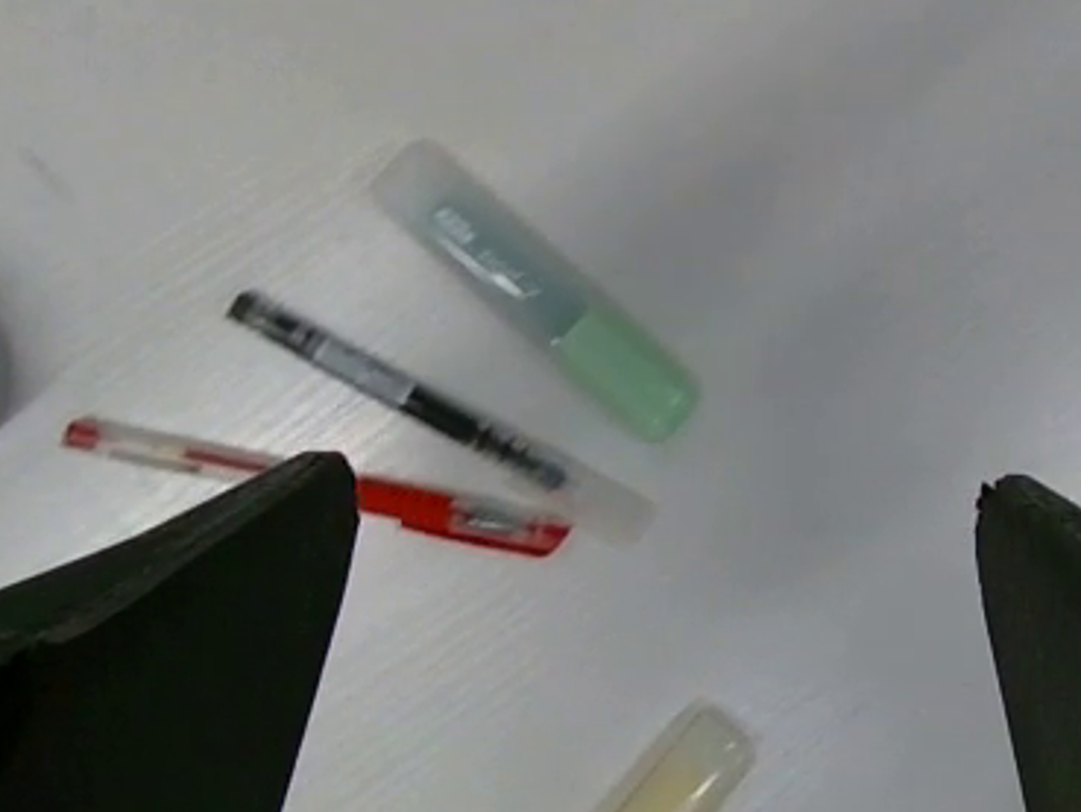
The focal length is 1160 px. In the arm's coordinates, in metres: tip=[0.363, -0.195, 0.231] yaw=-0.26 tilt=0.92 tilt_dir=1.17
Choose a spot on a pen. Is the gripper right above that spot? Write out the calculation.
Pen: at (584, 493)
Where the gripper would land: (561, 429)
Gap right in the image ≈ 0.008 m
Gap up in the image ≈ -0.021 m
Image right, in the arm's axes = (cos(yaw), sin(yaw)) = (cos(-0.26), sin(-0.26)) = (0.966, -0.257)
Image up, in the arm's axes = (-sin(yaw), cos(yaw)) = (0.257, 0.966)
Move = gap right · image right + gap up · image up = 0.008 · (0.966, -0.257) + (-0.021) · (0.257, 0.966) = (0.002, -0.022) m
New position = tip + move = (0.363, -0.195) + (0.002, -0.022) = (0.365, -0.217) m
Length of the move = √(0.002² + (-0.022)²) = 0.022 m
Lined up (within 0.02 m)? 0.022 ≥ 0.02, so no
